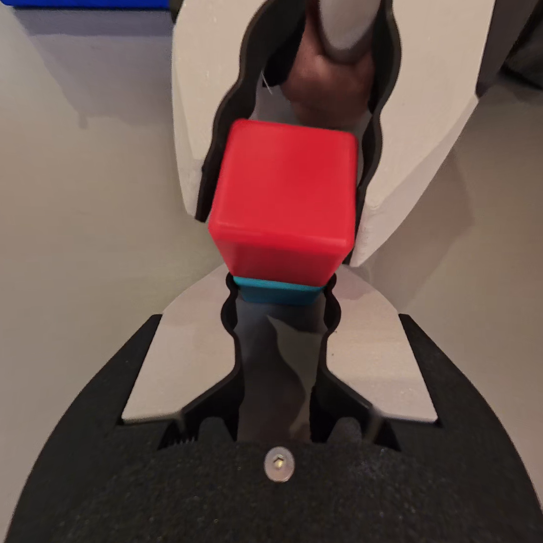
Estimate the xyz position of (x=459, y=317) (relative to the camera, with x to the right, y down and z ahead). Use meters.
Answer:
(0.111, 0.028, 0.144)

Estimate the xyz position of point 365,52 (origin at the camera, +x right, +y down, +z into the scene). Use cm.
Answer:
(3.9, -8.9, 10.9)

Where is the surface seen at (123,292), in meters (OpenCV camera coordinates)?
(-0.084, 0.013, 0.153)

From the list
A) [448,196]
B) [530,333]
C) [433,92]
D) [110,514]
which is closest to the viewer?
[110,514]

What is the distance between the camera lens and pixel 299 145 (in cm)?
7.9

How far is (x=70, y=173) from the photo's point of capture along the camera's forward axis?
0.179 m

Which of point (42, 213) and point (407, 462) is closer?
point (407, 462)

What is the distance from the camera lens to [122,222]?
16.8 cm

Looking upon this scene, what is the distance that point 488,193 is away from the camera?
170 mm

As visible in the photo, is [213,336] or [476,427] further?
[213,336]

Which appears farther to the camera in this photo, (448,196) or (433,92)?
(448,196)

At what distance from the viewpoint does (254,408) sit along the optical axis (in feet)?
0.431

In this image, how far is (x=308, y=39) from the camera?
11.3 cm

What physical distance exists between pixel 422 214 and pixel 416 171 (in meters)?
0.112

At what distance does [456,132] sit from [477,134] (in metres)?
0.164

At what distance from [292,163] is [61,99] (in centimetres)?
21.6

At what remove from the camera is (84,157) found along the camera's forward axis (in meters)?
0.183

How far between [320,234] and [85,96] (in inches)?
8.91

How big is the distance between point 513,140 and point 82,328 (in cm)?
31.0

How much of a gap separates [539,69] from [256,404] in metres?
0.304

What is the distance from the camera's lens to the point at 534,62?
0.185 meters

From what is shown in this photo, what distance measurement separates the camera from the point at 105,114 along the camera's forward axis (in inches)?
7.65

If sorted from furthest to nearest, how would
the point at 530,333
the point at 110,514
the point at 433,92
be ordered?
the point at 530,333
the point at 433,92
the point at 110,514
